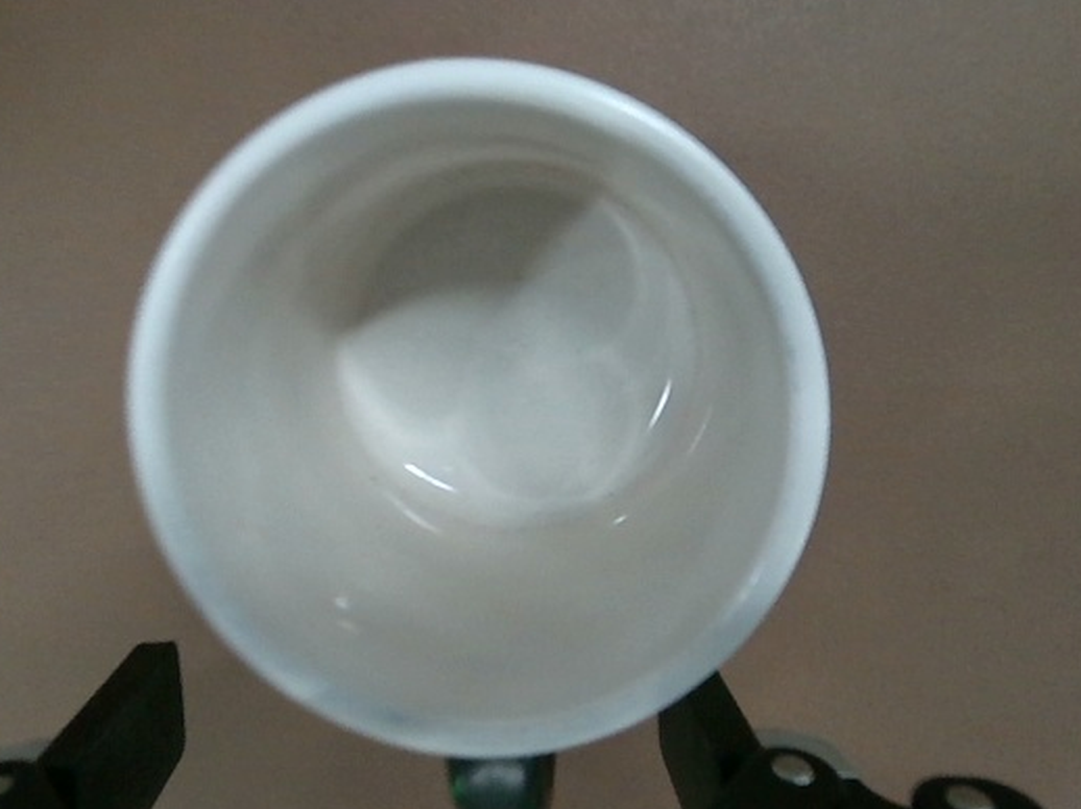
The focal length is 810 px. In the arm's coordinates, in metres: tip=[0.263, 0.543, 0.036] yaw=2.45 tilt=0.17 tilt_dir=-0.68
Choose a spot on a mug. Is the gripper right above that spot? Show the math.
Mug: at (481, 395)
Where the gripper would land: (421, 649)
Error right in the image ≈ 0.006 m
Error up in the image ≈ 0.046 m
Image right, in the arm's axes = (cos(yaw), sin(yaw)) = (cos(2.45), sin(2.45)) = (-0.770, 0.638)
Image up, in the arm's axes = (-sin(yaw), cos(yaw)) = (-0.638, -0.770)
Move = error right × image right + error up × image up = 0.006 × (-0.770, 0.638) + 0.046 × (-0.638, -0.770) = (-0.034, -0.032) m
New position = tip + move = (0.263, 0.543) + (-0.034, -0.032) = (0.229, 0.511) m
Distance to move = √((-0.034)² + (-0.032)²) = 0.047 m
Lined up (within 0.02 m)? 0.047 ≥ 0.02, so no
